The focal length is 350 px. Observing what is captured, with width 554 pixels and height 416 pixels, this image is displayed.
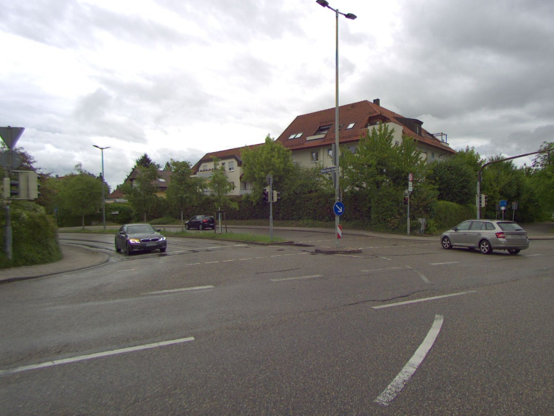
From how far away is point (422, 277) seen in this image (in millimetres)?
8332

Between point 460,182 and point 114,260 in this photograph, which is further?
point 460,182

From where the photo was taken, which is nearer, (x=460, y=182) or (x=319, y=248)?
(x=319, y=248)

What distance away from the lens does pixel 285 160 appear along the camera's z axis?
38.0 metres

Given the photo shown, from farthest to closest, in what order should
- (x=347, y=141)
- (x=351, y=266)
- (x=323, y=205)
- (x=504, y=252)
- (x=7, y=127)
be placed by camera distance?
(x=347, y=141), (x=323, y=205), (x=504, y=252), (x=7, y=127), (x=351, y=266)

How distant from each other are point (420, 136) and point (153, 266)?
36.8m

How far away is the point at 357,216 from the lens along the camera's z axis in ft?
95.9

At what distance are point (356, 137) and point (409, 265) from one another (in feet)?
93.2

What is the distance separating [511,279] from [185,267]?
8357mm

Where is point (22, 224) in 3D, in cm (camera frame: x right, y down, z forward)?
(-890, 56, 1253)

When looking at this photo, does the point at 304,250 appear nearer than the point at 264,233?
Yes

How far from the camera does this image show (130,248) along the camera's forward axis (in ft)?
55.9

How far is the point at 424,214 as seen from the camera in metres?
26.6

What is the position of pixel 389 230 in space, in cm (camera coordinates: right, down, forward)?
(833, 164, 2590)

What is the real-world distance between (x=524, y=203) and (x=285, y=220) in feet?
174

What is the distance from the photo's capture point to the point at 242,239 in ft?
66.1

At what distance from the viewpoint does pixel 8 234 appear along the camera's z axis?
1141cm

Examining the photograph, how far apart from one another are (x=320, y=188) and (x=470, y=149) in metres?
22.8

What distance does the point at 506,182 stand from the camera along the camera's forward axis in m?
47.6

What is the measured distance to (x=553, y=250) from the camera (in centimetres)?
1521

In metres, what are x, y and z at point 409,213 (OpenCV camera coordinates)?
(10.06, 0.38, 26.59)

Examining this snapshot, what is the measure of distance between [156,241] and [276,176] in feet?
73.3

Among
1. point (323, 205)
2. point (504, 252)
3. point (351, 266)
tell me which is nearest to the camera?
point (351, 266)
